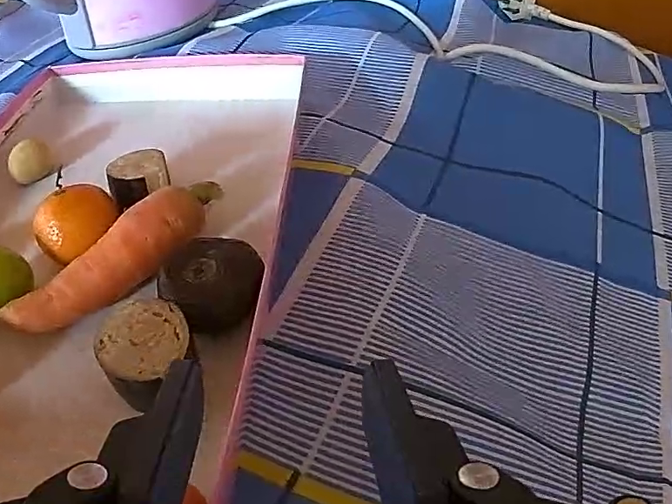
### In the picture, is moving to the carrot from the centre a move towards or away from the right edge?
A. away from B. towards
A.

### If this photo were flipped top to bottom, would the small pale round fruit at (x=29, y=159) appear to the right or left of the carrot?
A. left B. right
A.

